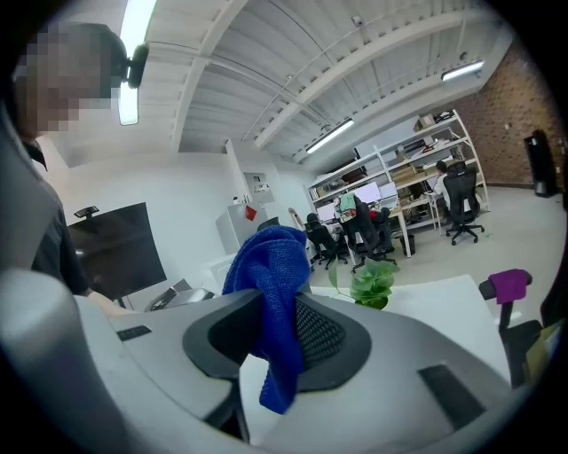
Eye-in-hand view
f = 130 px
> Give the 3D distance separating the point at <337, 267> and the point at <304, 189>. (in m)
2.19 meters
> Say the depth of the point at <304, 189>. (in m)
3.54 meters
> Estimate the distance between the camera and the point at <261, 141>. (in m)
2.36 meters
> Need depth of the point at <391, 211> from the camera. (in m)
1.64 meters
> Tell me which of the point at <393, 201> and the point at <359, 301> is more distant from the lens.
the point at <393, 201>
> What distance is there between the point at <393, 201> and the point at <359, 301> (m)?
2.31 meters
